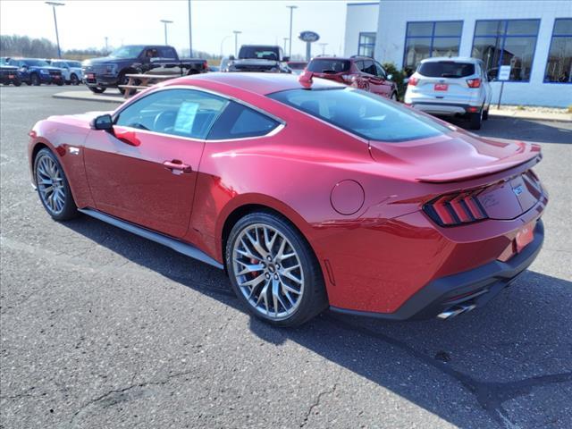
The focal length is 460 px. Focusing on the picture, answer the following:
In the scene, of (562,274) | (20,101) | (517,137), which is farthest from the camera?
(20,101)

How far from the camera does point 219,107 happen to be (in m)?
3.22

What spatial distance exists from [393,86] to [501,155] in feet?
39.2

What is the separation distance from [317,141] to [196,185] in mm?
927

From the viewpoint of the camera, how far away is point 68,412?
2225mm

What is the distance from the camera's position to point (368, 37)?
27.7m

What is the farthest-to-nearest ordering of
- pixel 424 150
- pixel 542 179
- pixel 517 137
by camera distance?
pixel 517 137
pixel 542 179
pixel 424 150

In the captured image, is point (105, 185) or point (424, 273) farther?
point (105, 185)

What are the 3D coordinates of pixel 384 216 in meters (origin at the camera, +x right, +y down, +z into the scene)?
(0.49, 0.01, 2.28)

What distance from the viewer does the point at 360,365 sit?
8.44 ft

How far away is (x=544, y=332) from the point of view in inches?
113

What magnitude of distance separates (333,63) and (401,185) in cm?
1103

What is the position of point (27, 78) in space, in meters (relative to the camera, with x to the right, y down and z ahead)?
(-16.36, -8.62, 28.97)

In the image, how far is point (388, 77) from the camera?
14.0m

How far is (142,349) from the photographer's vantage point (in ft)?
8.85

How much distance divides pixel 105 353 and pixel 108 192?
1.66 m

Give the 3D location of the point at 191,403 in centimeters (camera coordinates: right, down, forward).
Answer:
(-47, 94, 228)

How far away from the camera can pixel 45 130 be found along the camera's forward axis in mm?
4496

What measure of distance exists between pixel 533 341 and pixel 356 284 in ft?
4.01

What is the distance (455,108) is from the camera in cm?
1135

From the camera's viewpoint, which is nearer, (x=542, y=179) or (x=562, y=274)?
(x=562, y=274)

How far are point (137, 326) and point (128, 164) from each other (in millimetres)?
1344

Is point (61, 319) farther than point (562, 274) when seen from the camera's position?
No
